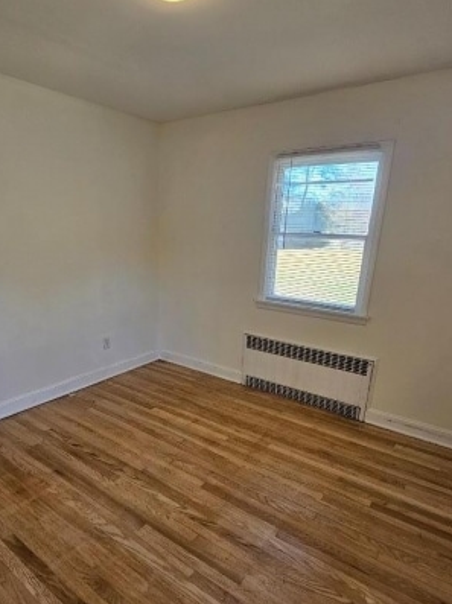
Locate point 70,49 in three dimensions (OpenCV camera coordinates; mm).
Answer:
(-934, -1483, 2227)

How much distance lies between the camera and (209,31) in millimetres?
2045

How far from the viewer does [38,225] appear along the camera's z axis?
2.86 m

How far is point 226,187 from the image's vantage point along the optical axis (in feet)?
11.5

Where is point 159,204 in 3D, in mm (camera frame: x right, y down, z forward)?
(-742, -1024, 3970)

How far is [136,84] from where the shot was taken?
9.08ft

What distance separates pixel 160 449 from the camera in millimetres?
2407

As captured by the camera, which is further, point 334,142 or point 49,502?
point 334,142

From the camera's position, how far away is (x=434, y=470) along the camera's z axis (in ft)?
7.84

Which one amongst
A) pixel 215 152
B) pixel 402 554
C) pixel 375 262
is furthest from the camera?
pixel 215 152

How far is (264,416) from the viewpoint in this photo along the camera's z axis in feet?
9.76

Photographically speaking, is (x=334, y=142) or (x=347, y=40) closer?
(x=347, y=40)

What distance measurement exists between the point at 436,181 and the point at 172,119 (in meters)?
2.42

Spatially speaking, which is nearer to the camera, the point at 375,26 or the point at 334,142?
the point at 375,26

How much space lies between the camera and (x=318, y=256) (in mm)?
3110

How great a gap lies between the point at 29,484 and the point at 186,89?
115 inches

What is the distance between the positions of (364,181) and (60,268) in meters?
2.53

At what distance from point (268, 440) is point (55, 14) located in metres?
2.81

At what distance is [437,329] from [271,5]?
220 cm

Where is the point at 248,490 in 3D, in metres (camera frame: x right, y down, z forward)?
(0.13, 1.13, 2.08)

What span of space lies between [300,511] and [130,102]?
3.33 meters

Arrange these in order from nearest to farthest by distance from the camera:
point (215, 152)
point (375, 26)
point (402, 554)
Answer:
point (402, 554), point (375, 26), point (215, 152)

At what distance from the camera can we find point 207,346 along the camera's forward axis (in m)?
3.83
